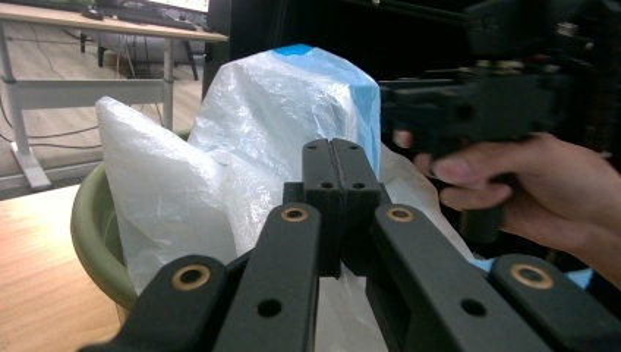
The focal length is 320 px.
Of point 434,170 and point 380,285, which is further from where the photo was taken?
point 434,170

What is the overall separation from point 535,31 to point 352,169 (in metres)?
0.133

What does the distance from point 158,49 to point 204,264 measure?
364.2cm

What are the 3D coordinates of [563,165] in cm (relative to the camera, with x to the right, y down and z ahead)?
(14.0, -0.6, 17.4)

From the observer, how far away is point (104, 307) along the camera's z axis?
32.5cm

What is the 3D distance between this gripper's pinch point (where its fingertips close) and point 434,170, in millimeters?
116

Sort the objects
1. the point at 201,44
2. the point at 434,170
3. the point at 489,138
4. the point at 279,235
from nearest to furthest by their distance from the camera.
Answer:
the point at 279,235 < the point at 489,138 < the point at 434,170 < the point at 201,44

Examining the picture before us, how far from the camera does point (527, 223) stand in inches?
8.38

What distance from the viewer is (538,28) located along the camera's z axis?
153 millimetres

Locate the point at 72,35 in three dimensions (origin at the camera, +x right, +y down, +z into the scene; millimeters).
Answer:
(-2987, -1756, 3954)

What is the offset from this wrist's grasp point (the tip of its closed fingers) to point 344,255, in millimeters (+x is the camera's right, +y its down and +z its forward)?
(5, 28, -16)

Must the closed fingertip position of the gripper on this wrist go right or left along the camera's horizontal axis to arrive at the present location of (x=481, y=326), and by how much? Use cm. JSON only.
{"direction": "right", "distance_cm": 2.3}

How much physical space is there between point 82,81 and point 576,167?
2.000m

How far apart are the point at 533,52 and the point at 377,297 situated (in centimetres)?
16.2

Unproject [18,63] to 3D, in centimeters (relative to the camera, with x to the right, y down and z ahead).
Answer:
(-250.8, -96.2, 271.2)

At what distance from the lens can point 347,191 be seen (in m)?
0.087

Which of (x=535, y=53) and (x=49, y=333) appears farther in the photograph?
(x=49, y=333)

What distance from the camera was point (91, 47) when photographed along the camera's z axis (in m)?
3.628

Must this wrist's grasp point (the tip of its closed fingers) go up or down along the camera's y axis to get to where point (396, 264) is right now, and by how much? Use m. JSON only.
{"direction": "down", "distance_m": 0.023}

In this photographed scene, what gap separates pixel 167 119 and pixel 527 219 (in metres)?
2.131

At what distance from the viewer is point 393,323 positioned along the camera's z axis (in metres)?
0.073

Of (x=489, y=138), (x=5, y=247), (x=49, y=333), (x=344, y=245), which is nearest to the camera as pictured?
(x=344, y=245)

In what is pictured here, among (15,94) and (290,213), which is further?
(15,94)

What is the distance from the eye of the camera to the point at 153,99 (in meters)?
1.921

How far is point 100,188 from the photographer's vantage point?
0.179m

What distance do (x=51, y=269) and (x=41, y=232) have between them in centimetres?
7.2

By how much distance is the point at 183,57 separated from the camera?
3.378 meters
